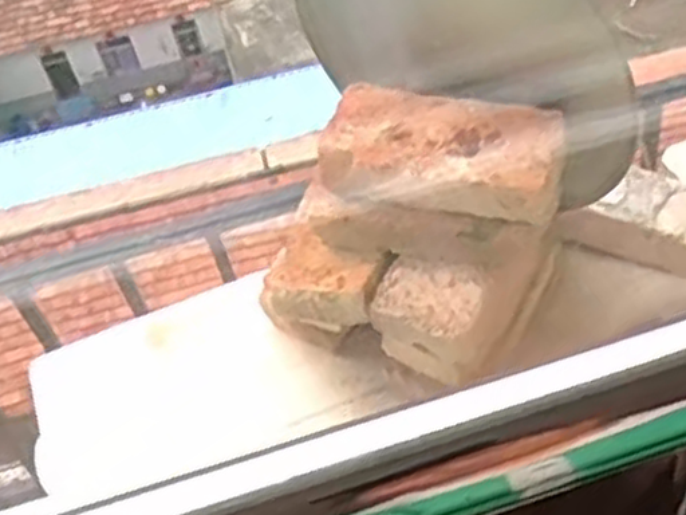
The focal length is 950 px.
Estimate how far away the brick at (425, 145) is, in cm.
95.9
